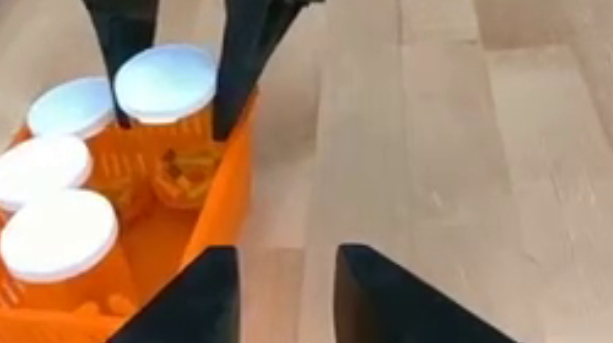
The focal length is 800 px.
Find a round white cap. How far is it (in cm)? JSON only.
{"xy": [45, 165], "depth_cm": 34.7}
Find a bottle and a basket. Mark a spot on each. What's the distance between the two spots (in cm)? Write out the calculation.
Bottle: at (165, 86), depth ≈ 35.1 cm
Basket: at (23, 341), depth ≈ 31.1 cm
Gap in the image plane ≈ 11.6 cm
Depth gap = 35.1 - 31.1 = 4.0 cm
Straight-line distance = sqrt(gap in the image plane^2 + depth gap^2) = sqrt(11.6^2 + 4.0^2) = 12.3 cm
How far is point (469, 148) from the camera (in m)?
0.39
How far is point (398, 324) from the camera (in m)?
0.08
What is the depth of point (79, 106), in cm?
37.8
